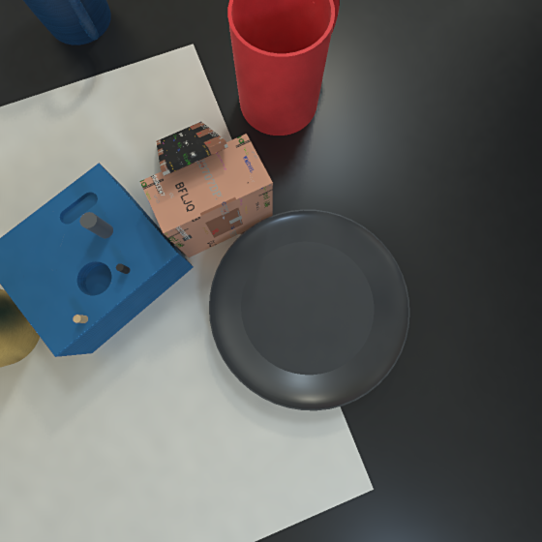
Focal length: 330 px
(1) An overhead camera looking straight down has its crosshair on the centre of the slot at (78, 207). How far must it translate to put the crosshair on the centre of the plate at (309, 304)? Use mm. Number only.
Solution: 219
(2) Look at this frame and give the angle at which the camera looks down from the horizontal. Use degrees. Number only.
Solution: 79
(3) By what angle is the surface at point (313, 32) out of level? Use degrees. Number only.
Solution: 90
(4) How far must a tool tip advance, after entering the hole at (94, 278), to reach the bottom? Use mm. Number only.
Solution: 13
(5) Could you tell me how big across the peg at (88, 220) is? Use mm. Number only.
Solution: 13
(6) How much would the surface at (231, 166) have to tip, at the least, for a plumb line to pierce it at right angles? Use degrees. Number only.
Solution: 0
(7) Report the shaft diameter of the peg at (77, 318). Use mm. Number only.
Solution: 6
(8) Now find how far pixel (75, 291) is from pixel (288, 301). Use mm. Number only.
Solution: 187
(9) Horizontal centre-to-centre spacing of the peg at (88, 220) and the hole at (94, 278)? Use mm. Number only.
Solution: 42
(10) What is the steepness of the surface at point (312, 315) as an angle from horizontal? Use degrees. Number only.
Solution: 0
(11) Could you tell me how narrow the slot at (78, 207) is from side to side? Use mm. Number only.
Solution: 14
